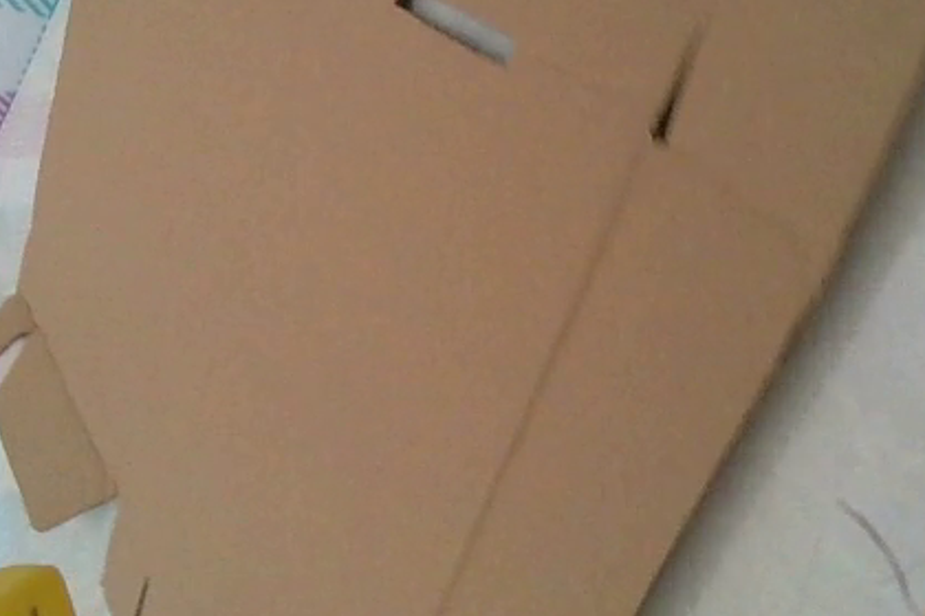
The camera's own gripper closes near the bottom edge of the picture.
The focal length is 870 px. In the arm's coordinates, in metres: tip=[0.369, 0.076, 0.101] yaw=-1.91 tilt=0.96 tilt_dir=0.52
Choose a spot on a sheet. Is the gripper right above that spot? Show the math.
Sheet: pixel (410, 300)
Where the gripper would land: (861, 511)
Offset right in the image ~ -0.125 m
Offset up in the image ~ 0.046 m
Image right, in the arm's axes = (cos(yaw), sin(yaw)) = (cos(-1.91), sin(-1.91)) = (-0.333, -0.943)
Image up, in the arm's axes = (-sin(yaw), cos(yaw)) = (0.943, -0.333)
Move = offset right * image right + offset up * image up = -0.125 * (-0.333, -0.943) + 0.046 * (0.943, -0.333) = (0.085, 0.103) m
Target = tip + move = (0.369, 0.076) + (0.085, 0.103) = (0.454, 0.179) m
Distance to move = sqrt(0.085**2 + 0.103**2) = 0.134 m
Lined up (within 0.02 m)? 0.134 >= 0.02, so no
